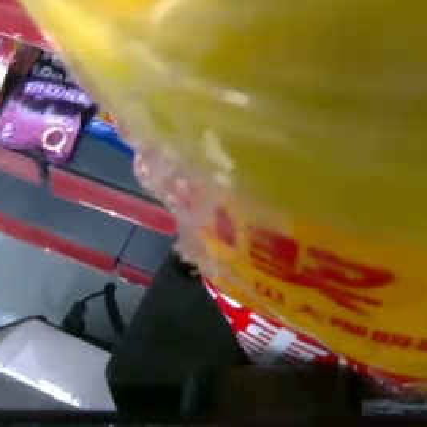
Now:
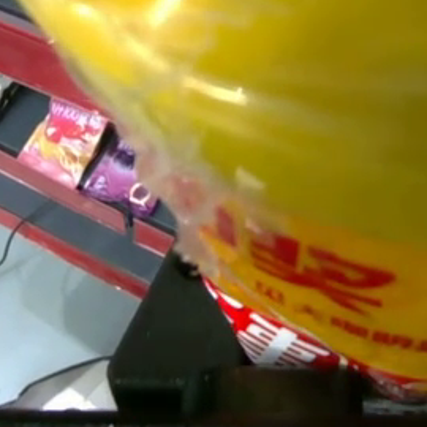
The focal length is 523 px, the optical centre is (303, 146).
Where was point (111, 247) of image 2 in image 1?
[30, 204]
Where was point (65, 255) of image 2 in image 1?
out of view
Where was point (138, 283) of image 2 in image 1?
[63, 241]
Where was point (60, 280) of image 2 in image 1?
out of view
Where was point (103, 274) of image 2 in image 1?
[24, 235]
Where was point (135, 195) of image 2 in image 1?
[48, 141]
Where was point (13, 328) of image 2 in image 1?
out of view
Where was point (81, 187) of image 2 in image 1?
out of view
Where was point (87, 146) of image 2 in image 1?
out of view
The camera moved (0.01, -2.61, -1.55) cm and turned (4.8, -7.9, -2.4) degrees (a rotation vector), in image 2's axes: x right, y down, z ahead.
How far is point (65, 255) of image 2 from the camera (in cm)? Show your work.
In image 1: out of view, so can't triangulate
Estimated depth ≈ 116.0 cm
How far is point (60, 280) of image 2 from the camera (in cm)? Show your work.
In image 1: out of view, so can't triangulate
Estimated depth ≈ 118.5 cm
